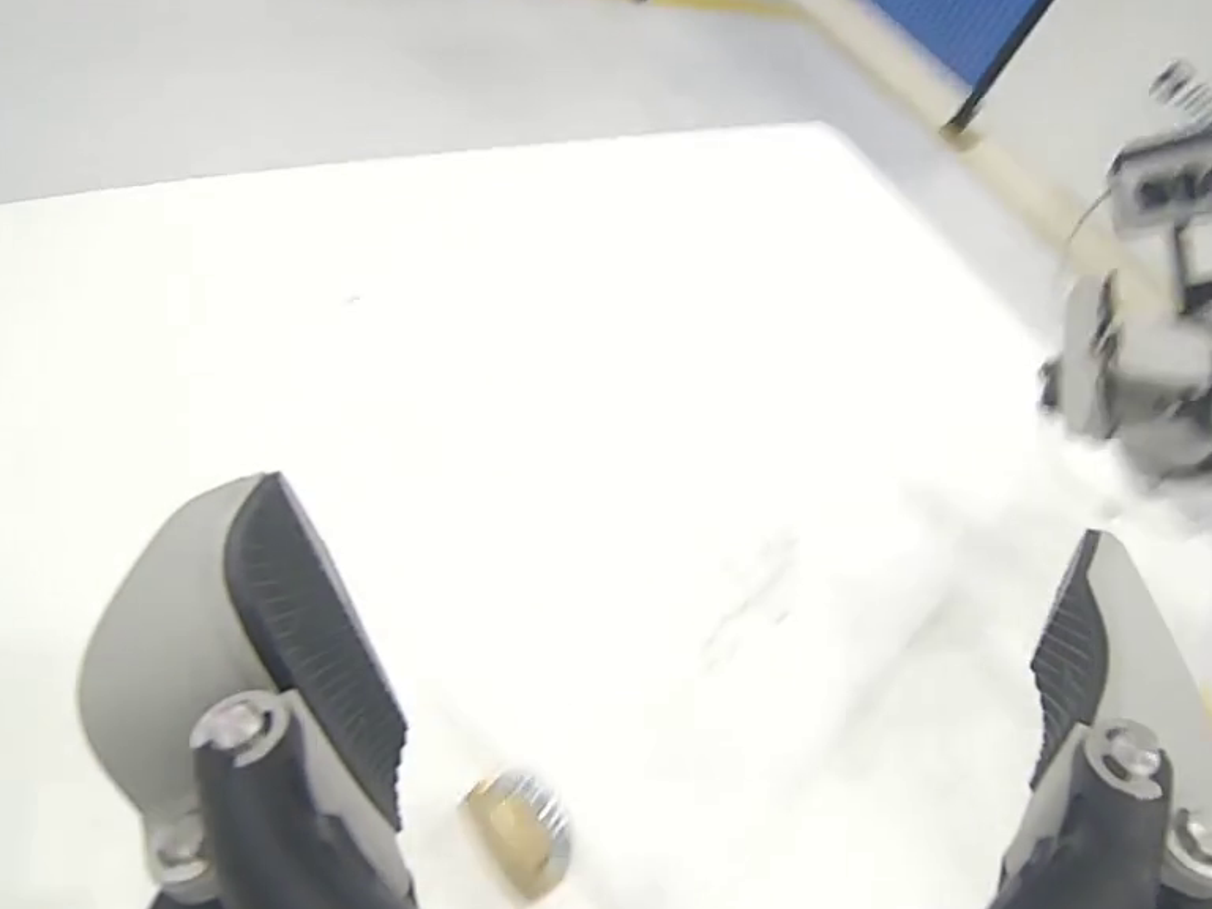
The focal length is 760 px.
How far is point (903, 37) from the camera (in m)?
2.890
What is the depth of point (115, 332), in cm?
31.1
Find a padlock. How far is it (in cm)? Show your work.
Pixel: (515, 826)
Edges: (496, 775), (556, 888)
Apparent size = sqrt((556 - 496)**2 + (888 - 775)**2) = 128 px
Physical size ~ 4.6 cm
Distance from the camera = focal length * physical size / apparent size = 760 * 4.6 / 128 = 27.3 cm
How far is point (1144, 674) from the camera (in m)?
0.092
